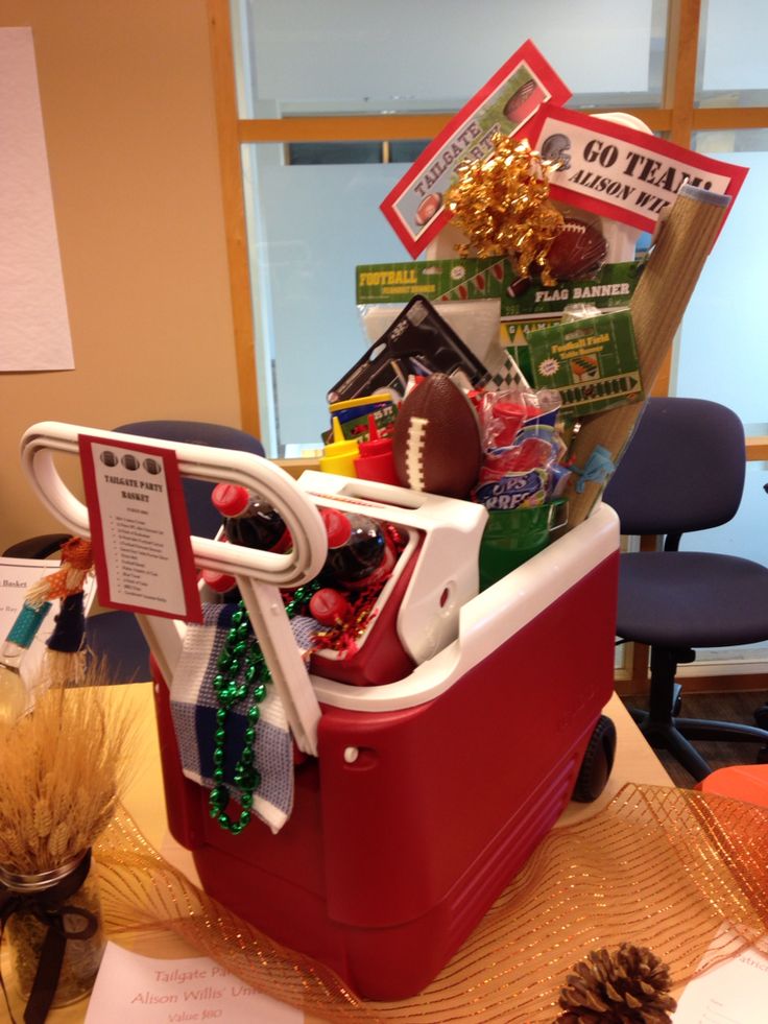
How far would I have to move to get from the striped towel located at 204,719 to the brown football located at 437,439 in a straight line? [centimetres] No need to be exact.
38 cm
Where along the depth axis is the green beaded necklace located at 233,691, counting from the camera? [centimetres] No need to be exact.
117 cm
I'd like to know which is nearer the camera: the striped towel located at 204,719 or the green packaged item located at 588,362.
The striped towel
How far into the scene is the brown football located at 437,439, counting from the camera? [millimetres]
1275 mm
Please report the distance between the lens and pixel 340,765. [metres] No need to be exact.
1.12 m
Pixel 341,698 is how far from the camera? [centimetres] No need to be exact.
114 cm
